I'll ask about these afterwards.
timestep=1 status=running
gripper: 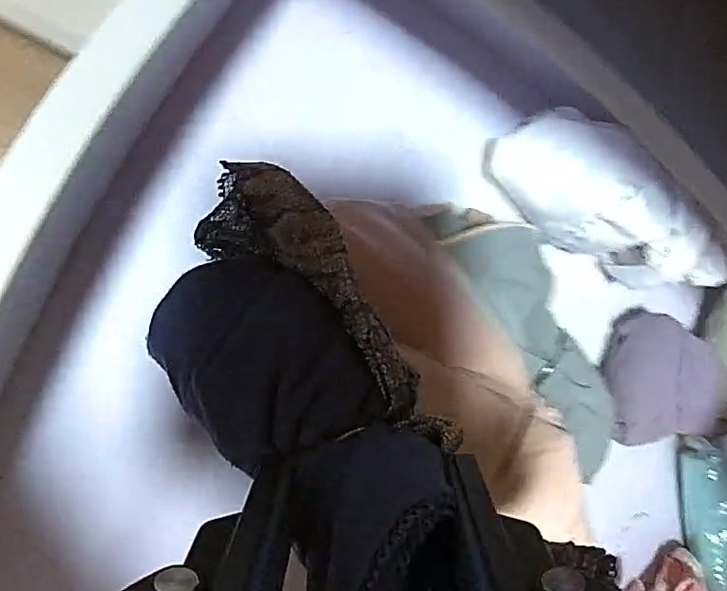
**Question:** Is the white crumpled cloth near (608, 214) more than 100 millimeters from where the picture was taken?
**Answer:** Yes.

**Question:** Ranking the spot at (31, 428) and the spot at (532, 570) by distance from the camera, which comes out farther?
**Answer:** The spot at (31, 428).

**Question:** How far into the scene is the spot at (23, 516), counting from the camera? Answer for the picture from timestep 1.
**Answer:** 166 millimeters.

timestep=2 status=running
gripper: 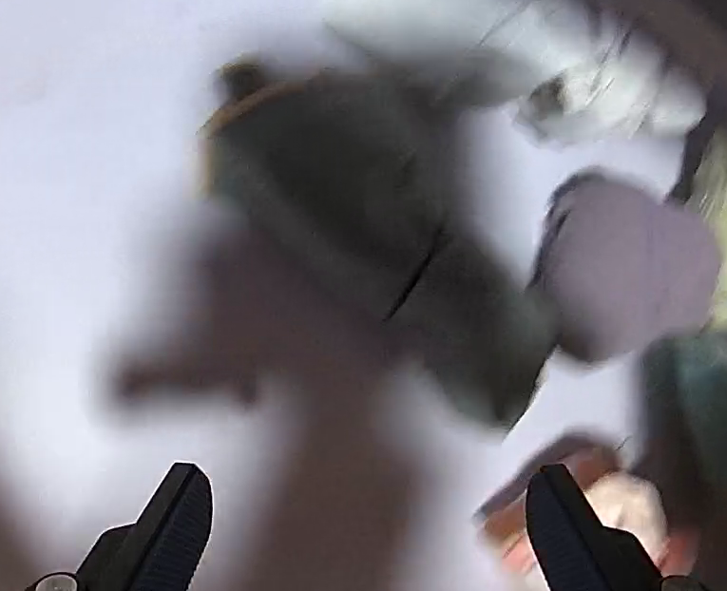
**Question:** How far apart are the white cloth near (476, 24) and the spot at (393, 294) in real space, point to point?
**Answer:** 85 millimeters.

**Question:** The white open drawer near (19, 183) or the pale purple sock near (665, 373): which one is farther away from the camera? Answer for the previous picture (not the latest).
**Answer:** The pale purple sock.

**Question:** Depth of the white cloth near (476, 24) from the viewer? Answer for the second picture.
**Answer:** 160 millimeters.

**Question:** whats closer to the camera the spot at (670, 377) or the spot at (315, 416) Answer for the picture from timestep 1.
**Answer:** The spot at (315, 416).

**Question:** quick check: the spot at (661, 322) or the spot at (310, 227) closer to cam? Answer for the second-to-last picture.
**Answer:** The spot at (310, 227).

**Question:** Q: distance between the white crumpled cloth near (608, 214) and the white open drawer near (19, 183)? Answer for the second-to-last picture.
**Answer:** 222 millimeters.

